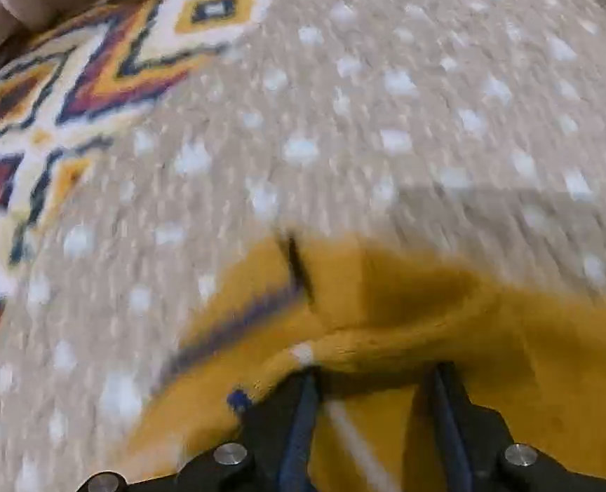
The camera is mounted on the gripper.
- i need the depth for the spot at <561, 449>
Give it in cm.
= 9.9
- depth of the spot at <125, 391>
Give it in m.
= 0.134
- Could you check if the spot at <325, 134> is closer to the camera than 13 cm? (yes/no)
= no
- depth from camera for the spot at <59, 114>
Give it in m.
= 0.200
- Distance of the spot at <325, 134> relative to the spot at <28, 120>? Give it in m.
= 0.171
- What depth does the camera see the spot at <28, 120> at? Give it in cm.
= 20.2
